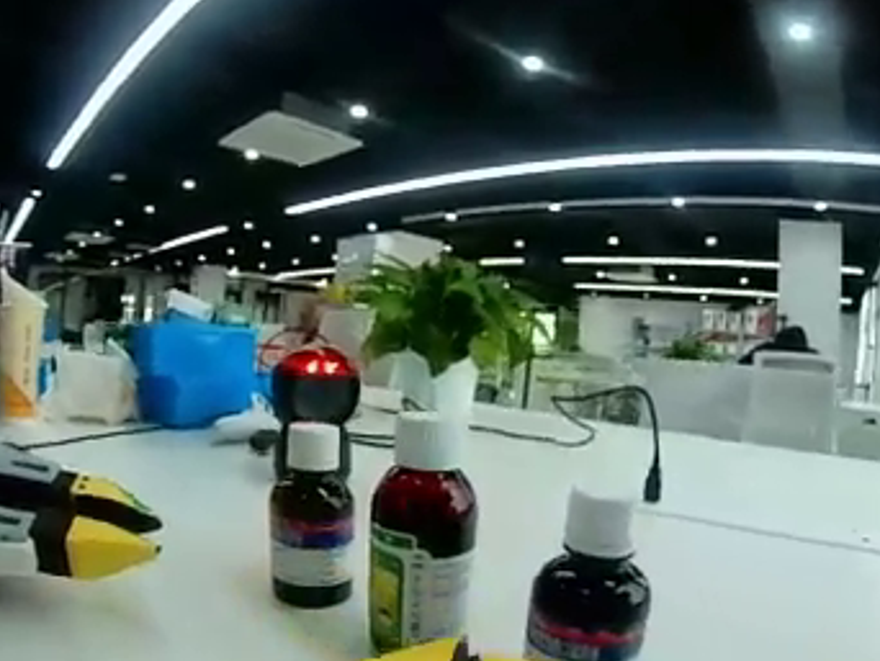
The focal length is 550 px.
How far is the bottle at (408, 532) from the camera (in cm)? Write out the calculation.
True size ≈ 4.5 cm
Endpoints: (370, 531), (473, 535)
Size in pixels = √((473 − 370)² + (535 − 531)²) = 103 px
Distance = focal length × true size ÷ size in pixels = 550 × 4.5 ÷ 103 = 24.0 cm
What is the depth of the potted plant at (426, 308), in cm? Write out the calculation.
True size ≈ 27.1 cm
Endpoints: (378, 264), (485, 364)
Size in pixels = √((485 − 378)² + (364 − 264)²) = 146 px
Distance = focal length × true size ÷ size in pixels = 550 × 27.1 ÷ 146 = 102.1 cm
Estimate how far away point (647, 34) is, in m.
2.568
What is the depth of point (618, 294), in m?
5.170
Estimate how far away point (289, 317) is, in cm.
488.7
